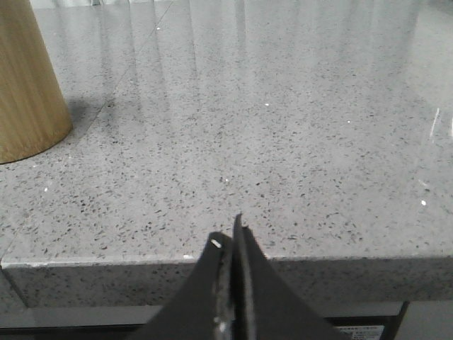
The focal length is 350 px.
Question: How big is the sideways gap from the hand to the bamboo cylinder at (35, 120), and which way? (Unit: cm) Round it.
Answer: 14 cm left.

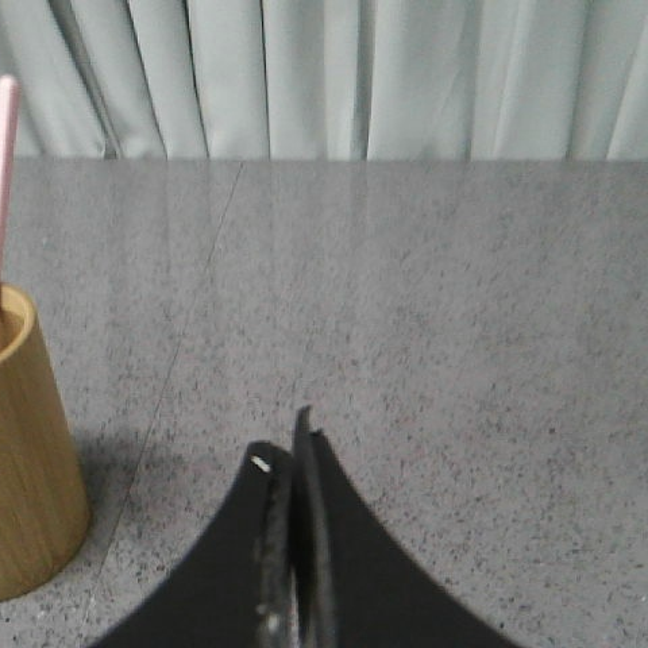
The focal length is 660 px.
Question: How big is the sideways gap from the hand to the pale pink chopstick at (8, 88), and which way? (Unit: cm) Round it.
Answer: 11 cm left.

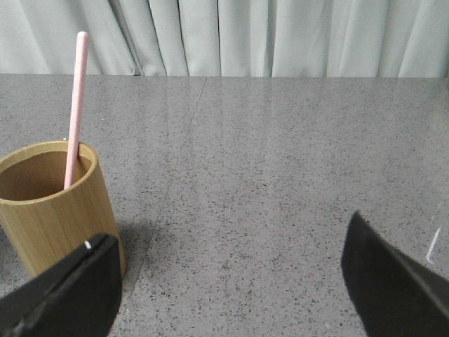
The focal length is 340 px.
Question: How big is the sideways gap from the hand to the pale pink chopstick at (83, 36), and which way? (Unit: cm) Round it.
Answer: 11 cm left.

